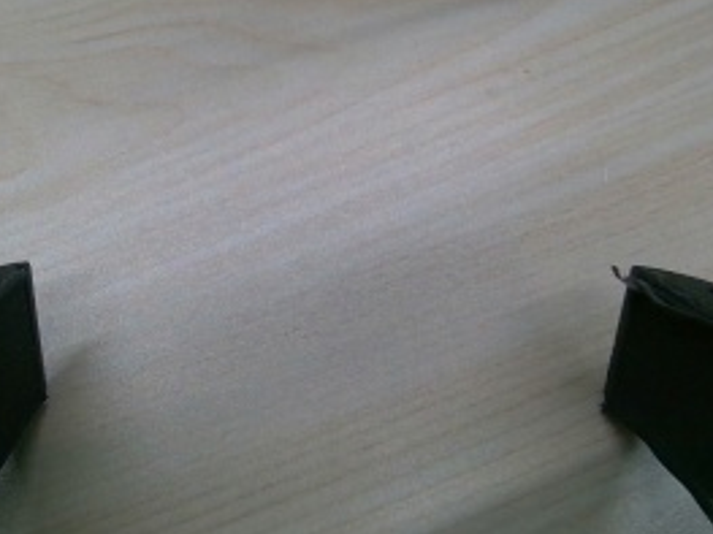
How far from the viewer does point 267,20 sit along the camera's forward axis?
0.136 metres

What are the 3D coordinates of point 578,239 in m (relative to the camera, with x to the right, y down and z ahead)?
(0.042, -0.005, 0.121)

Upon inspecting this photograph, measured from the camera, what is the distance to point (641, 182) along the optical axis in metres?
0.129

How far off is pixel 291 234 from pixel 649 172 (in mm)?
75

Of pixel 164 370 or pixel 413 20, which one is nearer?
pixel 164 370

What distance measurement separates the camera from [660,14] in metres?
0.151

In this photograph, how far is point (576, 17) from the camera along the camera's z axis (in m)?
0.147

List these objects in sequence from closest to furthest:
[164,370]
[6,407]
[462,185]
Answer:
[6,407]
[164,370]
[462,185]

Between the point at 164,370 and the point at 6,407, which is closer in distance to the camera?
the point at 6,407

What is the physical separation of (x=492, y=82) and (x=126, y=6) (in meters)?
0.087

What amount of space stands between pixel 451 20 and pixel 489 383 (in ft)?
0.283

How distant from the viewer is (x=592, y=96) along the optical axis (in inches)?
5.40

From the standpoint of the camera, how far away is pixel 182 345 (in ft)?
0.332

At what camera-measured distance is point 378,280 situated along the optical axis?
0.112 metres

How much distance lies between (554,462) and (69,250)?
0.093 meters

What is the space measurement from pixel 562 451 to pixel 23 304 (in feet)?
0.287

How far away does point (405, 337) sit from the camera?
0.353ft

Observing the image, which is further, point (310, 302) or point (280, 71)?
point (280, 71)

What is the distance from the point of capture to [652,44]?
146mm

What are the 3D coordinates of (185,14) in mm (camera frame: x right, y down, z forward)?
(-40, -60, 134)

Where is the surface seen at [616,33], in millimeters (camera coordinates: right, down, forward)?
(60, -55, 146)

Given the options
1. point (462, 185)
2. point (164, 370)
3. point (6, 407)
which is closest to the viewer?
point (6, 407)

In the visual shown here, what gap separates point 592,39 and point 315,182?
7.7 cm
